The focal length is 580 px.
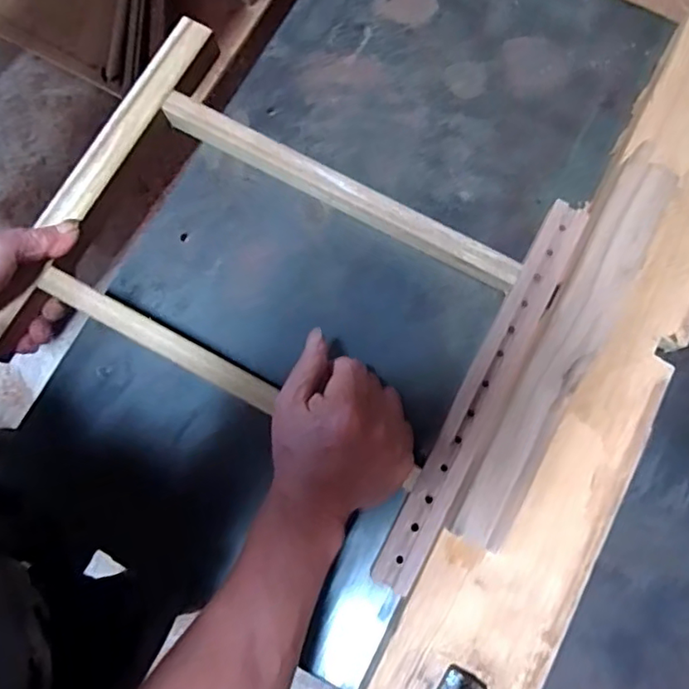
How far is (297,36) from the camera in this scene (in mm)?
532

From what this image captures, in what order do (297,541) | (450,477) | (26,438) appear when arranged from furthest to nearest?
1. (26,438)
2. (450,477)
3. (297,541)

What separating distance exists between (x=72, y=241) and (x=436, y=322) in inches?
11.64

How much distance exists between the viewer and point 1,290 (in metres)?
0.447

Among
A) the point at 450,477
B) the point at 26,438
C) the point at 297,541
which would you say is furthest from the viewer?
the point at 26,438

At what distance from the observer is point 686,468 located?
1.464ft

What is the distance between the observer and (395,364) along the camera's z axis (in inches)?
19.01

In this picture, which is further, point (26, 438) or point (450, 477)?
point (26, 438)

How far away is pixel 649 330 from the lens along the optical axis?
0.418m

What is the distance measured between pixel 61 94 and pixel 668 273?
1.494m

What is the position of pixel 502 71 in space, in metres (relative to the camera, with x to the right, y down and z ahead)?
(0.146, -0.253, 0.518)

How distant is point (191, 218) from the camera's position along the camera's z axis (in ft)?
1.661

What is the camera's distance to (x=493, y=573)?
0.396 meters

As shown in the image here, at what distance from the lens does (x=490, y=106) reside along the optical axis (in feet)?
1.678

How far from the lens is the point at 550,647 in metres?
0.388

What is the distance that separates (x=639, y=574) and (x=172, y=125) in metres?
0.532

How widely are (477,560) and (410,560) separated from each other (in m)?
0.051

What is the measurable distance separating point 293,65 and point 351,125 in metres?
0.078

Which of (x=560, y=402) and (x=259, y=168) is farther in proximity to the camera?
(x=259, y=168)

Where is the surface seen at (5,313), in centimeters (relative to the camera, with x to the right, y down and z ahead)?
(-25.9, -2.4, 46.7)

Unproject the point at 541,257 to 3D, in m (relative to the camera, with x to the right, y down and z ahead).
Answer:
(0.158, -0.070, 0.453)

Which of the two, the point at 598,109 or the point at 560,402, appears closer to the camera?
the point at 560,402
